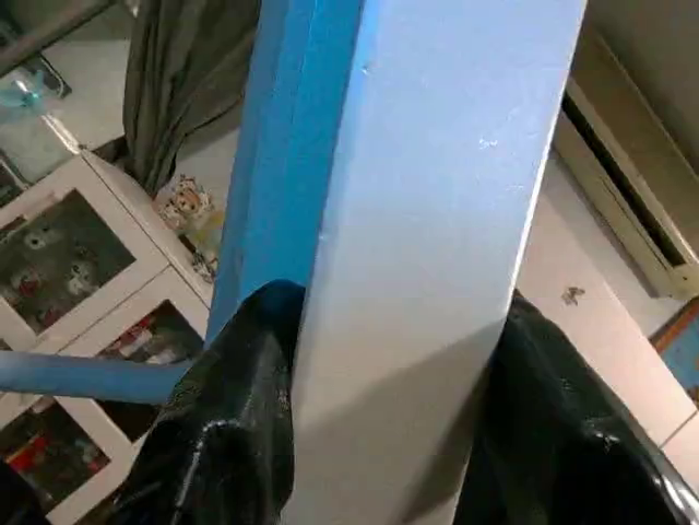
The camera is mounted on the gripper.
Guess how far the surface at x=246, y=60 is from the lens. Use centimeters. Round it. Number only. 126
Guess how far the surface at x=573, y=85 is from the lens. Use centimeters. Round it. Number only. 129
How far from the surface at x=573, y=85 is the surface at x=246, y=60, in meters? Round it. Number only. 0.98
